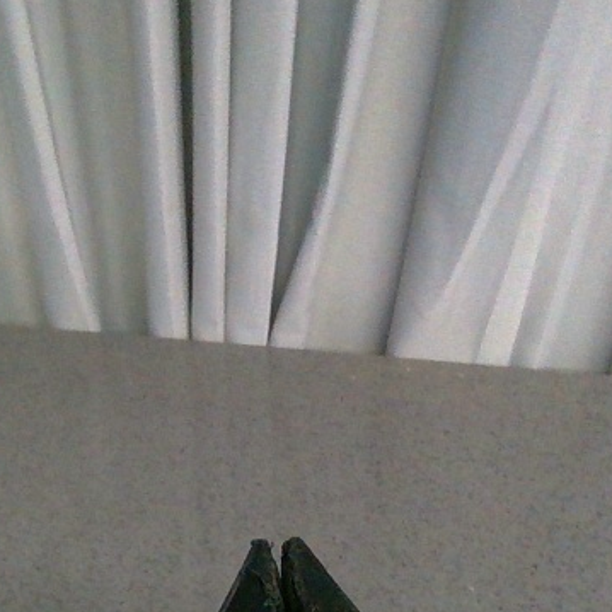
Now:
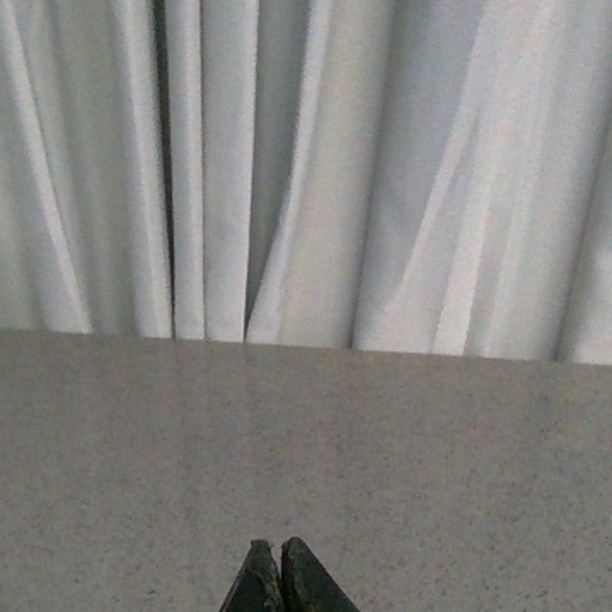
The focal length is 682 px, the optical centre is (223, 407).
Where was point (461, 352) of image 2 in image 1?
[507, 361]
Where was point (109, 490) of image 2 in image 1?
[126, 524]
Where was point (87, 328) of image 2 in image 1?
[95, 325]
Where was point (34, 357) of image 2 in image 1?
[39, 361]
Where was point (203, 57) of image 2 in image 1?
[234, 31]
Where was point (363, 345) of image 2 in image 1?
[400, 351]
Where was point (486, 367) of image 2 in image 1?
[536, 381]
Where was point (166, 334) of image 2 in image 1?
[182, 335]
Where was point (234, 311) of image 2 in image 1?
[258, 311]
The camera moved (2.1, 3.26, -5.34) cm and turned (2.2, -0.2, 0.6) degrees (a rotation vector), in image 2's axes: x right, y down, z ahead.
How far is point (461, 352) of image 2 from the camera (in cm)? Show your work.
Same point in image 1: (507, 361)
Lens distortion: small
With the camera's turn undone = (507, 361) rotated by (-2.2, 0.2, -0.6) degrees = (509, 384)
Shift in x = 509 − 461 = 48 px
Pixels from centre = 509 − 223 = 286 px
Depth = (focal length × move right − pixels from centre × move ahead) ÷ shift = (682 × 2.1 − 286 × (-5.34)) ÷ 48 = (1432.2 − (-1527.24)) ÷ 48 = 2959.44 ÷ 48 = 61.7 cm
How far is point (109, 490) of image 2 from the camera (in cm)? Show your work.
Same point in image 1: (126, 524)
Lens distortion: small
With the camera's turn undone = (126, 524) rotated by (-2.2, 0.2, -0.6) degrees = (129, 552)
Shift in y = 552 − 490 = 62 px
Pixels from centre = 552 − 407 = 145 px
Depth = (focal length × move down − pixels from centre × move ahead) ÷ shift = (682 × 3.26 − 145 × (-5.34)) ÷ 62 = (2223.32 − (-774.3)) ÷ 62 = 2997.62 ÷ 62 = 48.3 cm
